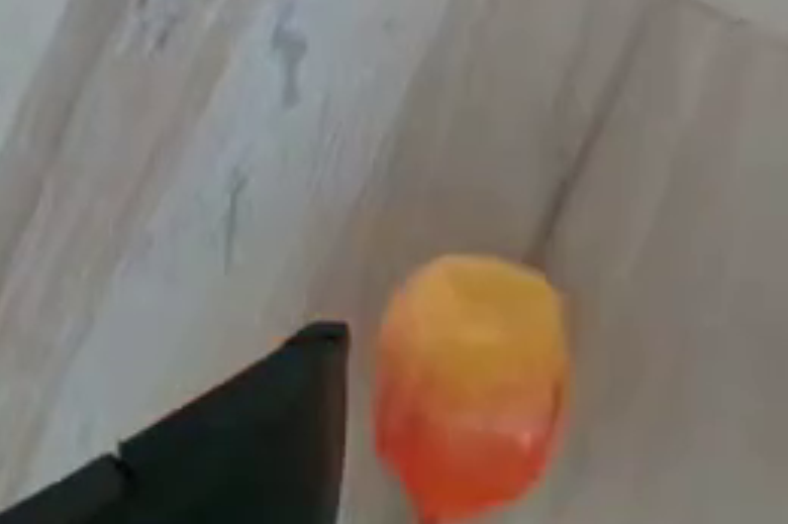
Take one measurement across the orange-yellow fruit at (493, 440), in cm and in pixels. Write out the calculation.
True span ≈ 2.3 cm
Endpoints: (374, 440), (559, 440)
Span in pixels = 559 - 374 = 185 px
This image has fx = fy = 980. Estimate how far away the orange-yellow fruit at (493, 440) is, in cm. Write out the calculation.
Depth = focal length * true span / span in pixels = 980 * 2.3 / 185 = 12.2 cm
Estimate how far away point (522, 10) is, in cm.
14.0
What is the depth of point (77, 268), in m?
0.14
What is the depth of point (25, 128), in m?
0.14
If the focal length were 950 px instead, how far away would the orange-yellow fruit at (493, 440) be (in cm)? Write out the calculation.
Depth = focal length * true span / span in pixels = 950 * 2.3 / 185 = 11.8 cm
